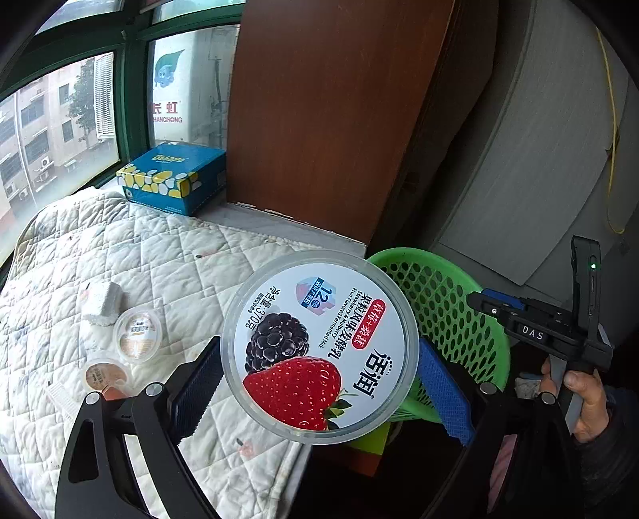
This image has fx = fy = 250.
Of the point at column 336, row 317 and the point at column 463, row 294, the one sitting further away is the point at column 463, row 294.
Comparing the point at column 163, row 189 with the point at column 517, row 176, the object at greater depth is the point at column 517, row 176.
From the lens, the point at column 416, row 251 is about 38 centimetres away.
